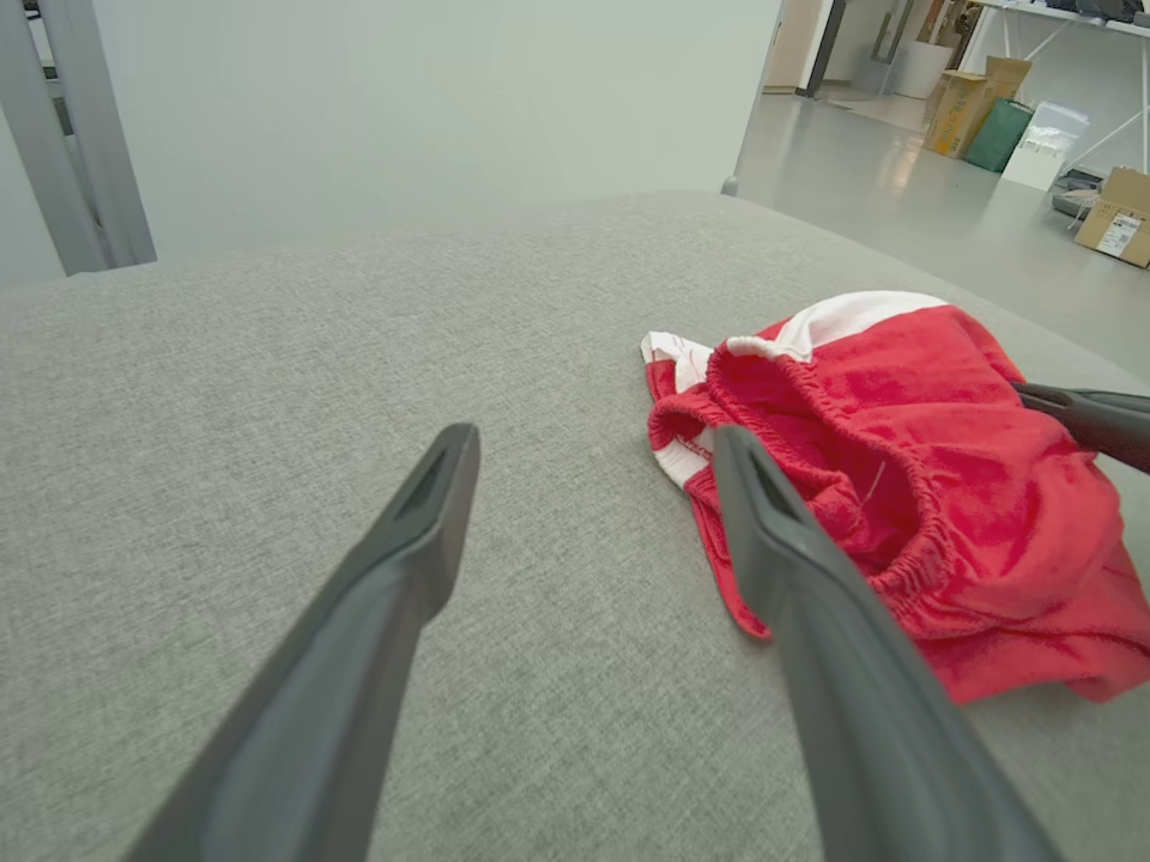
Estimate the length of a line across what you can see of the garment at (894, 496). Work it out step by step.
True size ≈ 15.4 cm
Edges: (823, 300), (969, 702)
Size in the image = √((969 − 823)² + (702 − 300)²) = 428 px
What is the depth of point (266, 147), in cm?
56.6
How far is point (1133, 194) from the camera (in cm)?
192.8
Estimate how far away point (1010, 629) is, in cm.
17.8
